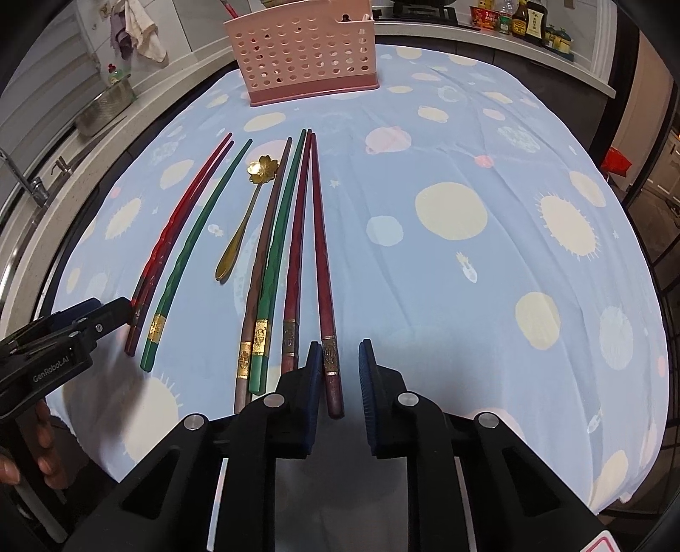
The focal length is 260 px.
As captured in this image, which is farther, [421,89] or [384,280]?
[421,89]

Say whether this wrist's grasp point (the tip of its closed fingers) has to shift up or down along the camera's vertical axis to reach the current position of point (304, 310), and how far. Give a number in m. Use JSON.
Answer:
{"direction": "up", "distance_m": 0.023}

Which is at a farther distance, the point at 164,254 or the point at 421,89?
the point at 421,89

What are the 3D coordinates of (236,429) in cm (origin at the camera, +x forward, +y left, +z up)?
(6.3, 3.0, -4.1)

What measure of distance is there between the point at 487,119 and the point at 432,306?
249 mm

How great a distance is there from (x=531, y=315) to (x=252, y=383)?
157mm

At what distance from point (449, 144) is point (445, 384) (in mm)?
201

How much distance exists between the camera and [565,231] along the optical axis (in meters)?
0.144

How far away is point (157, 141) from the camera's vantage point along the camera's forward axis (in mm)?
308

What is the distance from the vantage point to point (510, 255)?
0.141 meters

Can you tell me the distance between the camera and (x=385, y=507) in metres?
0.087

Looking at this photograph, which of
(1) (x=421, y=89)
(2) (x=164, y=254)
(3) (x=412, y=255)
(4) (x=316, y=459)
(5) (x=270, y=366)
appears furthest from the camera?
(1) (x=421, y=89)

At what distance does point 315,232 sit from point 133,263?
17.3 centimetres

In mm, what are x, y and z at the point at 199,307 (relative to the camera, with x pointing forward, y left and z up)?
(151, 90, -14)

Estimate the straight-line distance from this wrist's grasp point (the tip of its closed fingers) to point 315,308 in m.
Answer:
0.031

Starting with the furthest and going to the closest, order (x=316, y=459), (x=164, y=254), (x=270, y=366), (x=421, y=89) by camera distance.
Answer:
(x=421, y=89)
(x=164, y=254)
(x=270, y=366)
(x=316, y=459)

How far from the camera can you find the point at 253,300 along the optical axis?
0.480 ft

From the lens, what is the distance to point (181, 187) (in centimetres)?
22.2

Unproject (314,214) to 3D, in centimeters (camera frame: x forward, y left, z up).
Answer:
(17.4, 1.9, 4.8)

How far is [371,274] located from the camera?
14.7 centimetres

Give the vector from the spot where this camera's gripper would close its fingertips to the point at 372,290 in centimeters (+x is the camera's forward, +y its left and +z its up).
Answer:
(1.3, -1.6, 3.4)

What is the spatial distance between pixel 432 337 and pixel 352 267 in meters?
0.059

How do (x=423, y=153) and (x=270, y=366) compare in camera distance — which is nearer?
(x=270, y=366)

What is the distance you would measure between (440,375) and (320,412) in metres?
0.060

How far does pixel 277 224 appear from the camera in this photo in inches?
6.82

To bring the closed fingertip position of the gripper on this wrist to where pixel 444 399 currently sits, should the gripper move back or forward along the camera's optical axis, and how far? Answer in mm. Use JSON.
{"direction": "back", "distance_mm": 20}

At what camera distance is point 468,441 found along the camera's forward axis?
0.204ft
